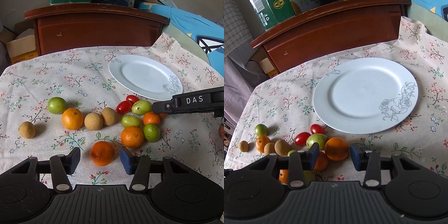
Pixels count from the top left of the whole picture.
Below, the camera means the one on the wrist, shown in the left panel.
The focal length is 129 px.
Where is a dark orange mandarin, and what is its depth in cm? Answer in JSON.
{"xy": [102, 153], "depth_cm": 15.4}
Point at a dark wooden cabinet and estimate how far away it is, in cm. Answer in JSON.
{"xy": [97, 30], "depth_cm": 33.7}
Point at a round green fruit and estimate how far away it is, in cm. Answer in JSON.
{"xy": [56, 105], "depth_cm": 20.0}
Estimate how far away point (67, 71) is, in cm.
30.3
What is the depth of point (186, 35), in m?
0.30
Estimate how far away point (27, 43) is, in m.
0.38
